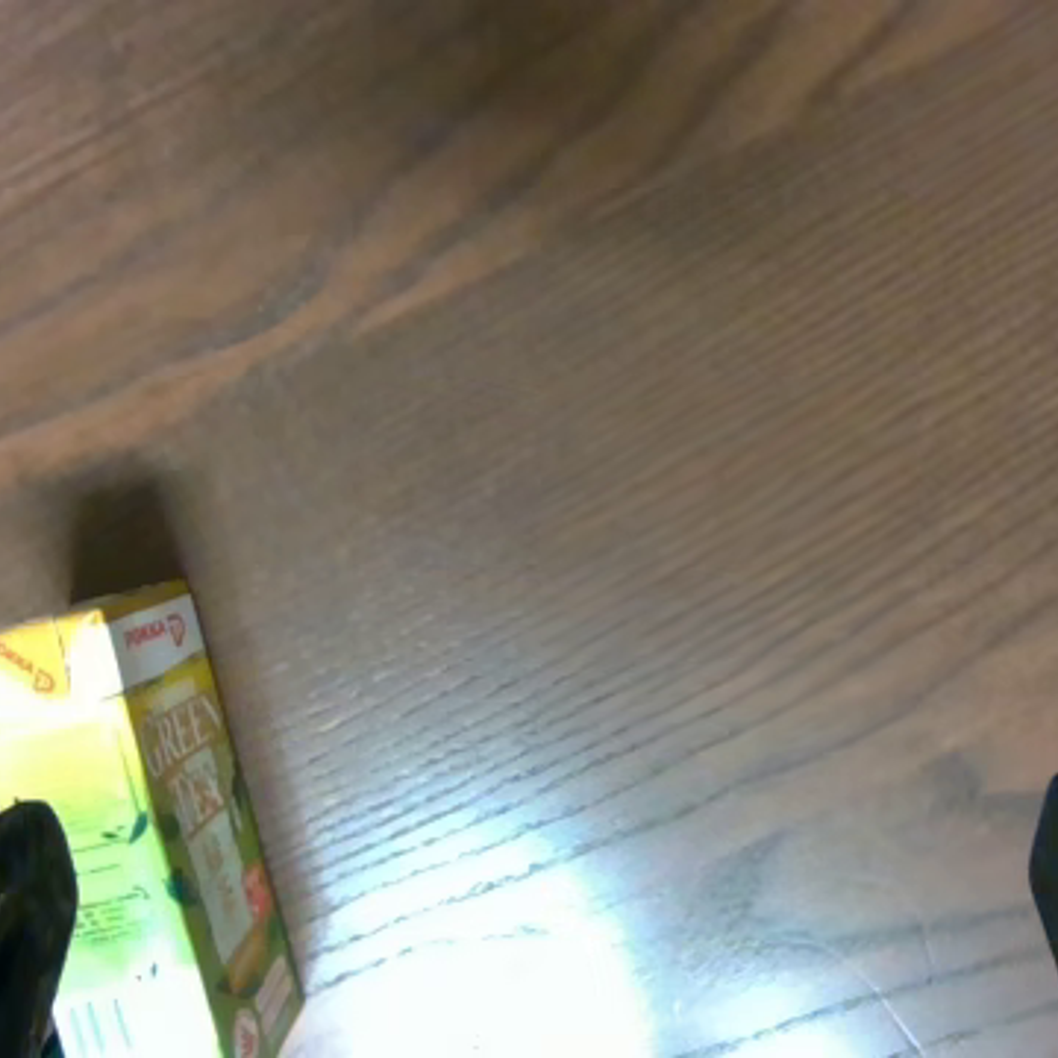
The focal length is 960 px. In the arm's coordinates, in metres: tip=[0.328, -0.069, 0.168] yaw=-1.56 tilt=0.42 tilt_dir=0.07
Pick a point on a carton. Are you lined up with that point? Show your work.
Carton: pixel (86, 686)
Where the gripper would land: (550, 641)
Offset right in the picture ≈ -0.107 m
Offset up in the picture ≈ -0.005 m
Picture right, in the arm's axes = (cos(yaw), sin(yaw)) = (cos(-1.56), sin(-1.56)) = (0.011, -1.000)
Picture up, in the arm's axes = (-sin(yaw), cos(yaw)) = (1.000, 0.011)
Move = offset right × picture right + offset up × picture up = -0.107 × (0.011, -1.000) + (-0.005) × (1.000, 0.011) = (-0.006, 0.107) m
Goal = tip + move = (0.328, -0.069) + (-0.006, 0.107) = (0.322, 0.038) m
Distance to move = √((-0.006)² + 0.107²) = 0.107 m
Lined up (within 0.02 m)? 0.107 ≥ 0.02, so no
